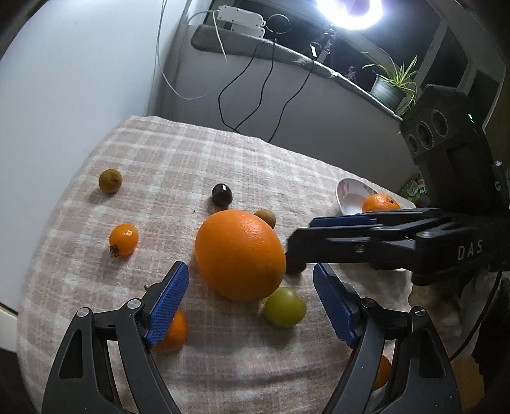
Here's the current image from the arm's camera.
Is a leftward move in the image the correct choice for getting from the large orange located at x=239, y=253 to the potted plant? No.
In a camera coordinate system whose z axis points into the scene, would the large orange located at x=239, y=253 sit at a higher z than the potted plant? No.
If a robot misplaced the large orange located at x=239, y=253 onto the potted plant's location, which direction in the image fixes it, right or left? Left.
If this scene were split into depth-ordered layers for compositing, would the layer for the large orange located at x=239, y=253 sit above the layer for the potted plant? Yes.
